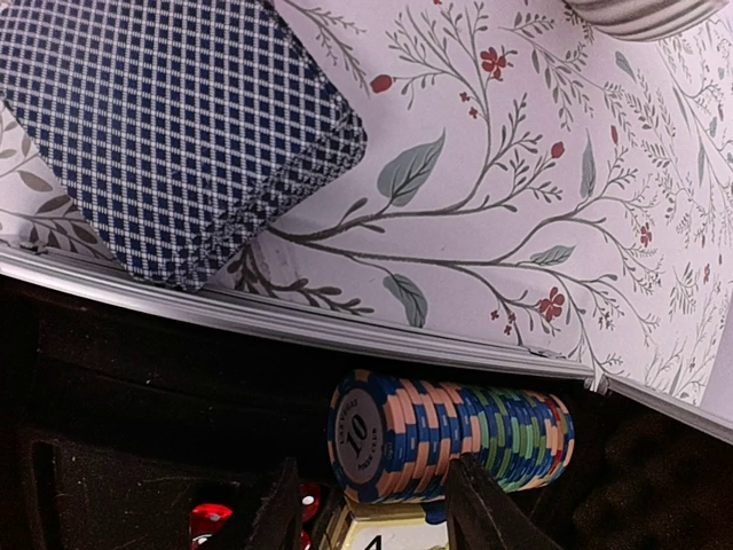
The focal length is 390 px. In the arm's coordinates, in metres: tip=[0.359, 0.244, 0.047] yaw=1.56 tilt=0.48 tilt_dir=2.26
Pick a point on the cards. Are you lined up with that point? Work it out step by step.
Cards: at (395, 535)
Where the gripper would land: (373, 472)
Gap right in the picture ~ 0.010 m
Gap up in the picture ~ -0.037 m
Picture right, in the arm's axes = (cos(yaw), sin(yaw)) = (cos(1.56), sin(1.56)) = (0.011, 1.000)
Picture up, in the arm's axes = (-sin(yaw), cos(yaw)) = (-1.000, 0.011)
Move = gap right * picture right + gap up * picture up = 0.010 * (0.011, 1.000) + (-0.037) * (-1.000, 0.011) = (0.037, 0.010) m
Target = tip + move = (0.359, 0.244) + (0.037, 0.010) = (0.396, 0.254) m
Distance to move = sqrt(0.037**2 + 0.010**2) = 0.038 m
Lined up (within 0.02 m)? 0.038 >= 0.02, so no
